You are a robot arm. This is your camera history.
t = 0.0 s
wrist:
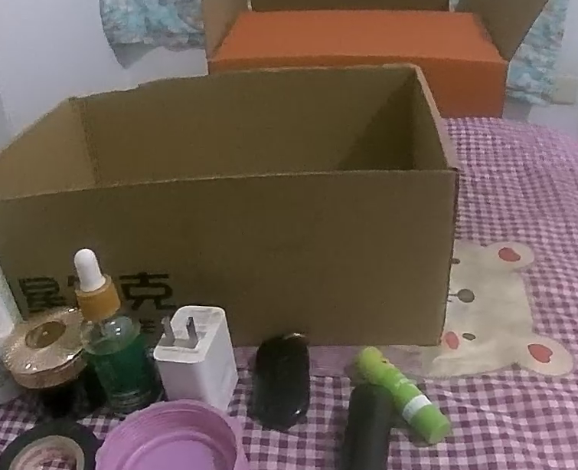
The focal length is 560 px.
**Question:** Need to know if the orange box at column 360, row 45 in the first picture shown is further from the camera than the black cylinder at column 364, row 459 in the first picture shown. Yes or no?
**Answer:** yes

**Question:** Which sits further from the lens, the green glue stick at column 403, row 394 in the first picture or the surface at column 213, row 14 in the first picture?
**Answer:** the surface at column 213, row 14 in the first picture

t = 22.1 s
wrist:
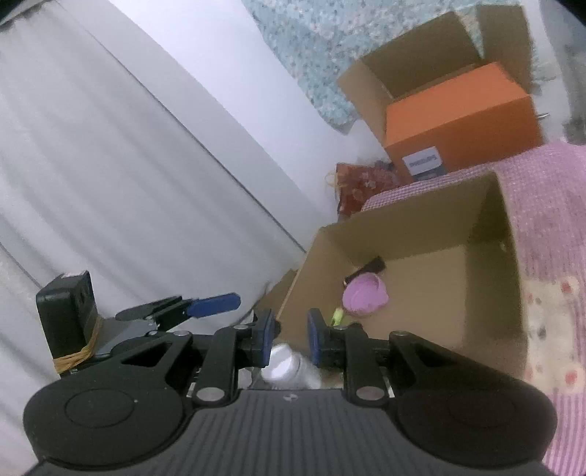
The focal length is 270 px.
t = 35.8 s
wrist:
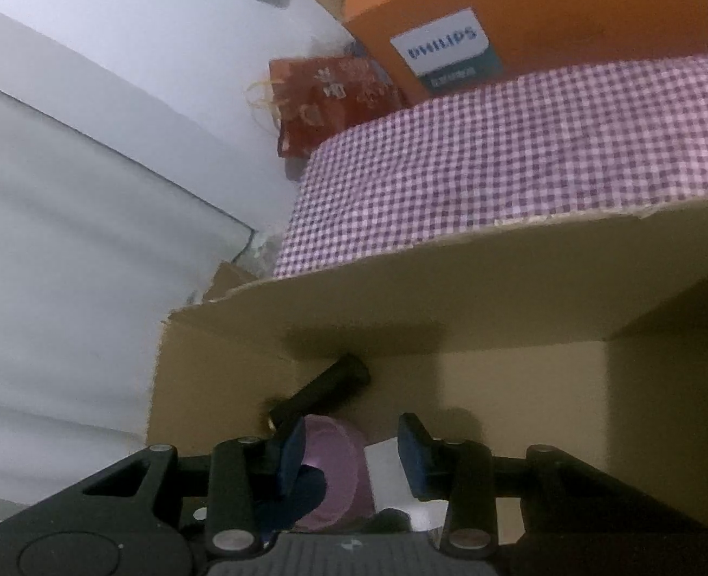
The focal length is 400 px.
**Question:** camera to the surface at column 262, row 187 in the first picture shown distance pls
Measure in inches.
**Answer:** 10.8 in

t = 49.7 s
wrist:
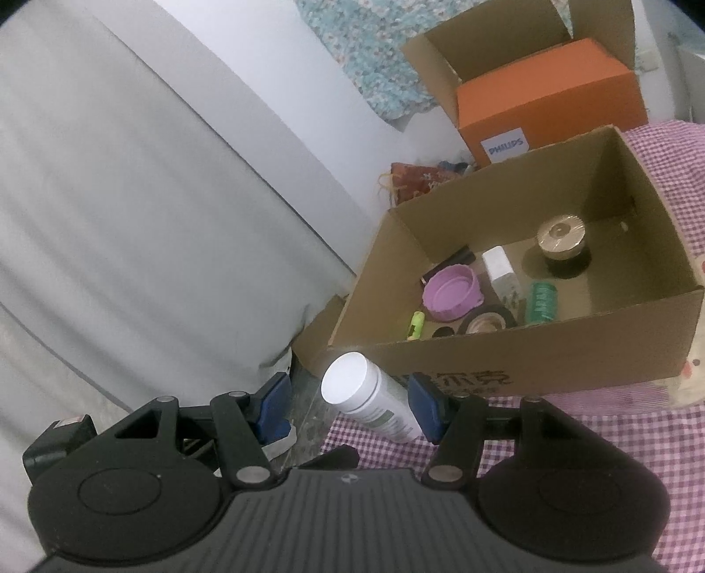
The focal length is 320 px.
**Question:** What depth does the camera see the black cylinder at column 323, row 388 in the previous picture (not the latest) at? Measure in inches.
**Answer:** 9.5 in

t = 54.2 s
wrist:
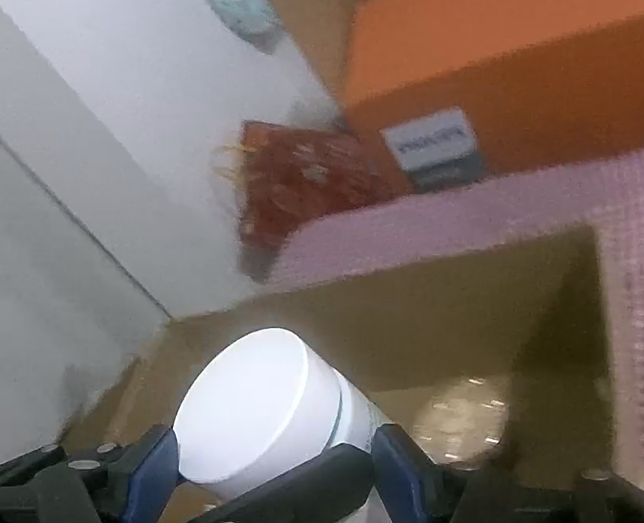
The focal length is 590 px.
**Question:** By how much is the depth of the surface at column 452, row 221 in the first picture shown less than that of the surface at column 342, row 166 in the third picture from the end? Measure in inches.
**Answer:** 3.0 in

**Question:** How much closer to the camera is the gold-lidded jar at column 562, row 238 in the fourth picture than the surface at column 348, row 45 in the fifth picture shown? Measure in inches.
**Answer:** 17.4 in

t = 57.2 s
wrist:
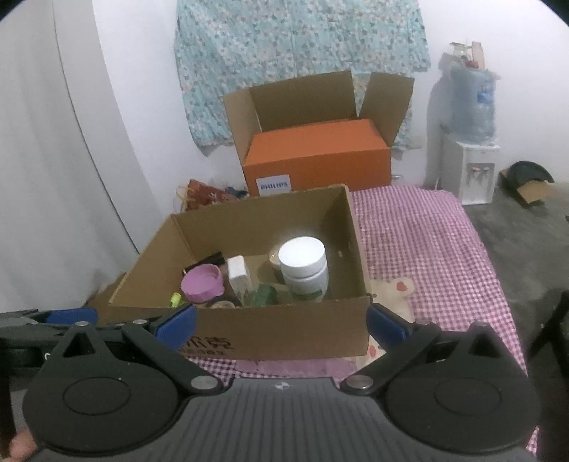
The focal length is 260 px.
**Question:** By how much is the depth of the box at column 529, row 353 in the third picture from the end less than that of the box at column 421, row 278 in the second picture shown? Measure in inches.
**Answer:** 6.8 in

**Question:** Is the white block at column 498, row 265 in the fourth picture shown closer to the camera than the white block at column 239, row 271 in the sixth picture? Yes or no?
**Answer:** yes

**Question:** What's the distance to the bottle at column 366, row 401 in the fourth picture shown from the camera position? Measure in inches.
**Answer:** 10.3 in

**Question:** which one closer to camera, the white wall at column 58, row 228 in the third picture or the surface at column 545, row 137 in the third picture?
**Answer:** the surface at column 545, row 137 in the third picture

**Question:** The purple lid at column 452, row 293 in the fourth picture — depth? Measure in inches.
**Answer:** 15.1 in

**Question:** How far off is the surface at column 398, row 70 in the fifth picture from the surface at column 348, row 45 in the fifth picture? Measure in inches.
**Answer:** 4.7 in

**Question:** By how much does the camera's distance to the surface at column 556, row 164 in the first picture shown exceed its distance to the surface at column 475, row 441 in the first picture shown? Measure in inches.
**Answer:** 10.4 in

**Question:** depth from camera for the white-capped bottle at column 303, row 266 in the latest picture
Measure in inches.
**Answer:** 10.4 in

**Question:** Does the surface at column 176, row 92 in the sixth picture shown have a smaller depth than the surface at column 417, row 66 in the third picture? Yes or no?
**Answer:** no

